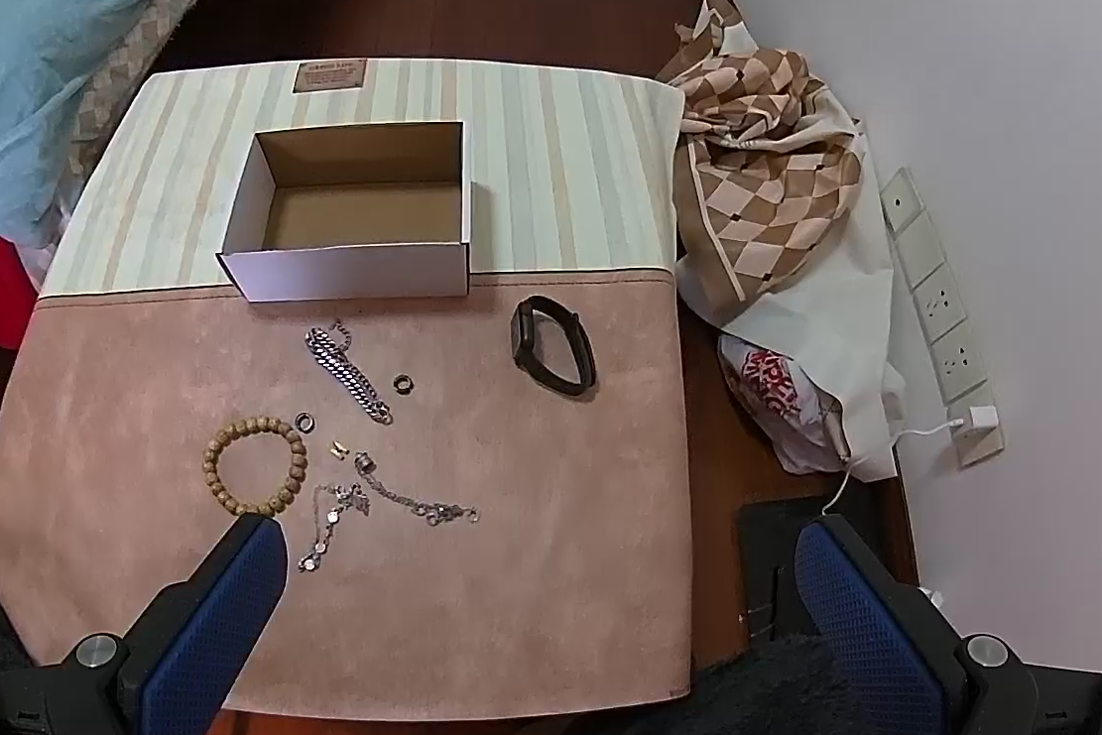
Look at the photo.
[request] how wide the black watch is? Tell me briefly.
[reply] 7.7 cm or so.
[request] Compute the depth of the black watch in camera coordinates. Tell me briefly.
[reply] Looks like 44.3 cm.
[request] What's the spatial distance between the black watch located at (525, 338) and the white cardboard box located at (365, 208)? Answer in a sentence.
[reply] The distance is about 18.0 cm.
